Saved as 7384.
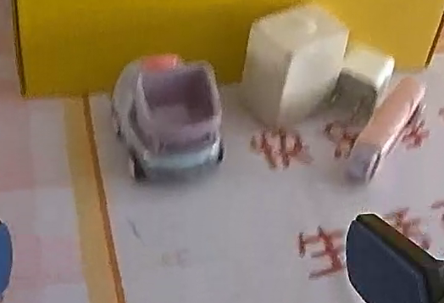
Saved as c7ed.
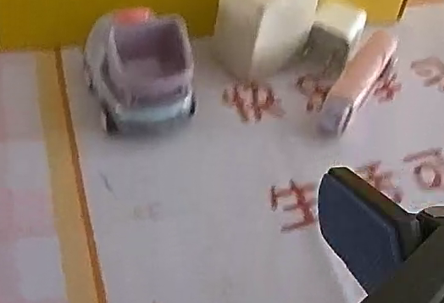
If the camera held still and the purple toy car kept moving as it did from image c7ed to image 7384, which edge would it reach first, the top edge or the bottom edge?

The bottom edge.

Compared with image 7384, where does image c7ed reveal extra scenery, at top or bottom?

Bottom.

